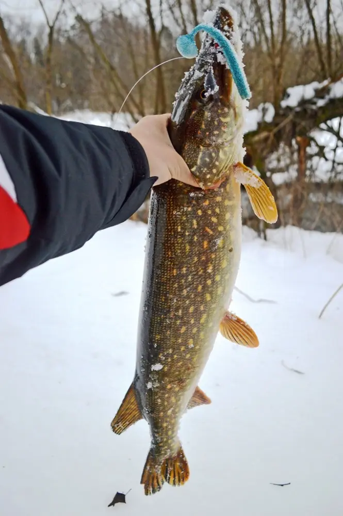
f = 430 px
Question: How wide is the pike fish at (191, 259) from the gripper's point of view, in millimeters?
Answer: roughly 101 millimeters

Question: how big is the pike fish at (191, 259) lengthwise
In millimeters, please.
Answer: roughly 533 millimeters

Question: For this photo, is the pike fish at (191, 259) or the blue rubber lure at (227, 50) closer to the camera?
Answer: the blue rubber lure

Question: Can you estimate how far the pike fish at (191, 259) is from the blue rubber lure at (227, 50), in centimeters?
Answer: roughly 20.9 centimeters

